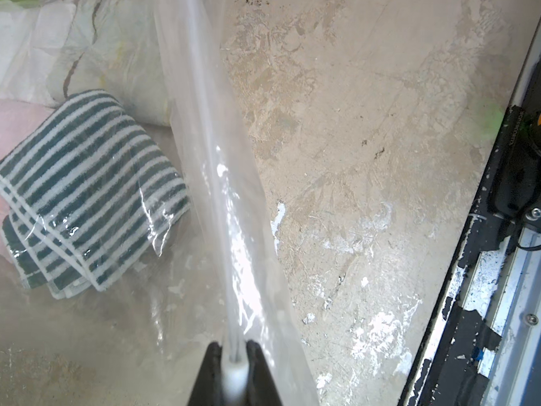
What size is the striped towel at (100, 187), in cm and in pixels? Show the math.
True size ≈ 20.0 cm
Opposite edges: (16, 265), (152, 140)
Size in the image = sqrt((152 - 16)^2 + (265 - 140)^2) = 185 px
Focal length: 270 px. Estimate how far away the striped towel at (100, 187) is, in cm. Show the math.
Depth = focal length * true size / size in the image = 270 * 20.0 / 185 = 29.2 cm
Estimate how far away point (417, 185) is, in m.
0.32
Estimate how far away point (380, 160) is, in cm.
33.1
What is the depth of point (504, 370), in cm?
26.9
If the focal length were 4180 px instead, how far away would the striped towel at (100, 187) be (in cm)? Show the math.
Depth = focal length * true size / size in the image = 4180 * 20.0 / 185 = 451.9 cm
